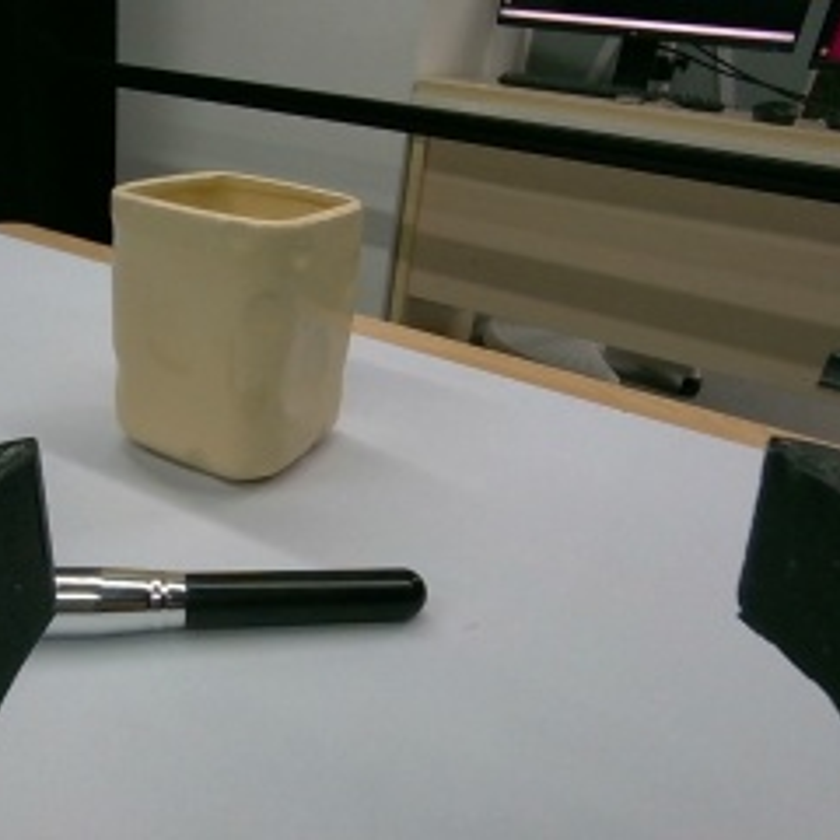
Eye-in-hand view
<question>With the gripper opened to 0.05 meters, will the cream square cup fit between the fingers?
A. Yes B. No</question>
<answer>B</answer>
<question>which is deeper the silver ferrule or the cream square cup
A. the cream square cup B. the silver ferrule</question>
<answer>A</answer>
